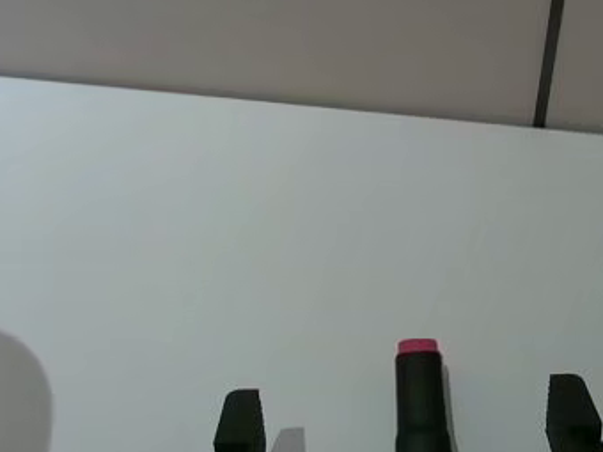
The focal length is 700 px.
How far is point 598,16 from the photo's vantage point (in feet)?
0.767

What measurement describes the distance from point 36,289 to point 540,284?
0.606 ft

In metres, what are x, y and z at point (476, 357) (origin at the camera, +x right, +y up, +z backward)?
(0.059, -0.044, -0.231)

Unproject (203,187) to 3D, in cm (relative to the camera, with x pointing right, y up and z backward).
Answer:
(-3.9, 1.6, -29.0)

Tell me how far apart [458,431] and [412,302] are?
48 millimetres

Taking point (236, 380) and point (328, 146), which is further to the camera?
point (328, 146)

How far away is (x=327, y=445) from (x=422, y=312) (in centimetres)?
5.6

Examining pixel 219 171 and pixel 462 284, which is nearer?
pixel 462 284

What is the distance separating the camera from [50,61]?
1.091ft

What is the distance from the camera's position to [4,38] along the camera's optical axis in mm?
328

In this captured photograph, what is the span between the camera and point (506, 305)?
0.239 metres

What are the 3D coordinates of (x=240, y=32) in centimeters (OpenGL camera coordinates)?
(-2.4, 7.9, -28.7)

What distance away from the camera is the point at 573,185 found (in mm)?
262

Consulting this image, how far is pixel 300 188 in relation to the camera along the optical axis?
0.282 m

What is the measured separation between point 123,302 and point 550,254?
0.157 metres

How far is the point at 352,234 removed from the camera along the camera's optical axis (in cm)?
26.5

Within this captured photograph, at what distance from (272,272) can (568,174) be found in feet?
0.397

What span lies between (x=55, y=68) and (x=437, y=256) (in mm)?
200

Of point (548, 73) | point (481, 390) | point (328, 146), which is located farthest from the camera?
point (328, 146)

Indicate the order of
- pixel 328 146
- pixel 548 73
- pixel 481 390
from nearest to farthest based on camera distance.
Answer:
pixel 481 390 < pixel 548 73 < pixel 328 146

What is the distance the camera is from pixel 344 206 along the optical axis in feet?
0.897

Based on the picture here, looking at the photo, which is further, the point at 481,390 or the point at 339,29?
the point at 339,29

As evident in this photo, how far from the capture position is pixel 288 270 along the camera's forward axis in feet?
0.856
